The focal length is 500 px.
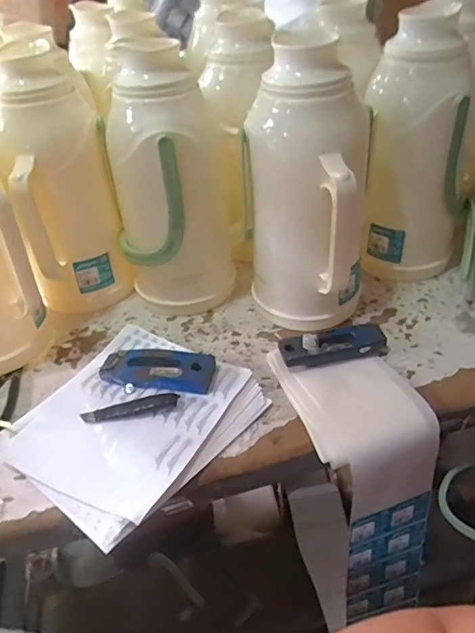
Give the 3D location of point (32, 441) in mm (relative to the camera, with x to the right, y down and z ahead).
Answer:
(-227, 138, 554)

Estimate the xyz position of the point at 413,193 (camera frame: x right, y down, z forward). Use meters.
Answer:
(0.255, -0.178, 0.724)

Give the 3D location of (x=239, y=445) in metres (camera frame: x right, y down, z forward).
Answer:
(0.003, 0.141, 0.547)

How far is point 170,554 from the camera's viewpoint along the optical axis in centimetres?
108.4

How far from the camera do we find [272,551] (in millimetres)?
1076

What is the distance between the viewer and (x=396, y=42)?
639 mm

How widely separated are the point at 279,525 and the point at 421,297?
631 mm

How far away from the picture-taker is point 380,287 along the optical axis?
0.78m

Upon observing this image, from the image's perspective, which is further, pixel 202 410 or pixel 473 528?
pixel 473 528

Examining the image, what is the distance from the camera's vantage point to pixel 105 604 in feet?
3.21

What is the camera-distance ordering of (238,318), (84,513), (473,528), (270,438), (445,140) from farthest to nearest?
(473,528), (238,318), (445,140), (270,438), (84,513)

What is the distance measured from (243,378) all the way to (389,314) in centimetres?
24.4

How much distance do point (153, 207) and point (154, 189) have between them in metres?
0.03

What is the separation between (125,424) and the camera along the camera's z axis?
569mm

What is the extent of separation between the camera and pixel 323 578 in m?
0.93

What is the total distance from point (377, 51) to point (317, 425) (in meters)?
0.54

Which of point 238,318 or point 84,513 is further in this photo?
point 238,318

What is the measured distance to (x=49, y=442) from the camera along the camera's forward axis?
554 mm

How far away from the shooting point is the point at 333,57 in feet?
1.76

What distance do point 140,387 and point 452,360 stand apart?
1.285ft

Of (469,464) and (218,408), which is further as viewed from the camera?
(469,464)

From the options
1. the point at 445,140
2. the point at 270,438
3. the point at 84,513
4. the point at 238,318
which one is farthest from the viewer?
the point at 238,318
